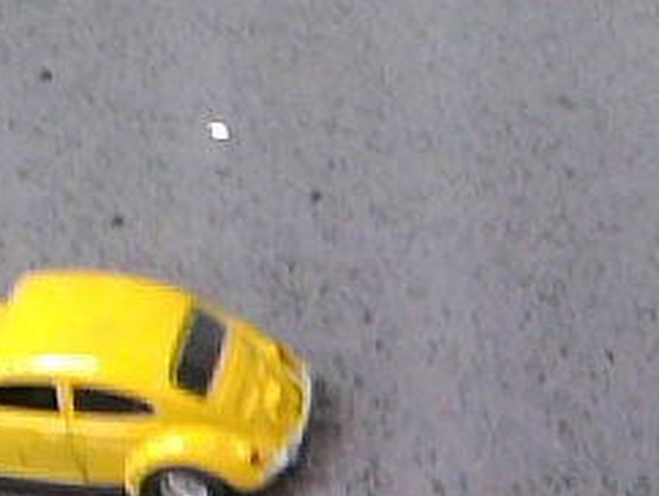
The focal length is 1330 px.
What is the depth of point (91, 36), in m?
0.485
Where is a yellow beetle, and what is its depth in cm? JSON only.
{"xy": [102, 380], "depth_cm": 29.5}
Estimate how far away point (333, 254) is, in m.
0.379
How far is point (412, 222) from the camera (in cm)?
38.9
